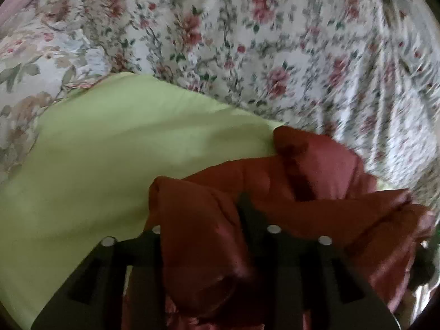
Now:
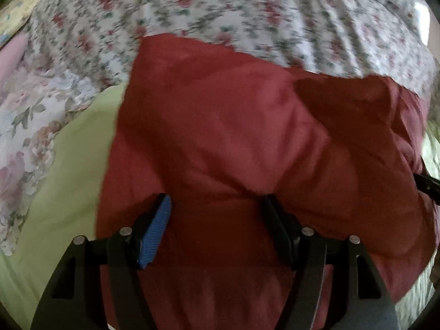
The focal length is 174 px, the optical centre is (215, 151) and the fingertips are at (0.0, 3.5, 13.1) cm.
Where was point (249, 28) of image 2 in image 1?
[309, 76]
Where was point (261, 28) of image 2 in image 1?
[318, 81]
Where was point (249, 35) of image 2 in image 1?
[305, 83]
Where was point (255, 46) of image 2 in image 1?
[303, 96]
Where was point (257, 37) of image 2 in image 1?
[311, 88]
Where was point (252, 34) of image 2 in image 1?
[307, 83]
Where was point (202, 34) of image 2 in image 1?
[261, 60]
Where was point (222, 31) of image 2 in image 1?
[282, 67]
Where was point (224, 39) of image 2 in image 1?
[280, 76]
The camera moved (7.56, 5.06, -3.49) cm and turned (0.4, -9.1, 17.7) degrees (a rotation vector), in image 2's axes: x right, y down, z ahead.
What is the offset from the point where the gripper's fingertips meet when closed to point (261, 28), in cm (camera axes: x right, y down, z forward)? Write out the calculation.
Same point in image 1: (318, 81)
Lens distortion: too large to triangulate
Depth by eye ≈ 22.7 cm
Right of the camera ≈ 7.5 cm
Down from the camera ≈ -20.5 cm
Offset = (right, down, depth) - fingertips = (7.5, -20.5, 22.7) - (0.0, 3.5, 13.1) = (7.5, -24.0, 9.6) cm
Would the fingertips close on that exact spot? no
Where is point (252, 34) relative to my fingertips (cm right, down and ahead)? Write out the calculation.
Same point in image 1: (307, 83)
Lens distortion: too large to triangulate
Depth by eye ≈ 23.8 cm
Right of the camera ≈ 6.1 cm
Down from the camera ≈ -19.6 cm
Offset = (right, down, depth) - fingertips = (6.1, -19.6, 23.8) - (0.0, 3.5, 13.1) = (6.1, -23.1, 10.7) cm
Would the fingertips close on that exact spot? no
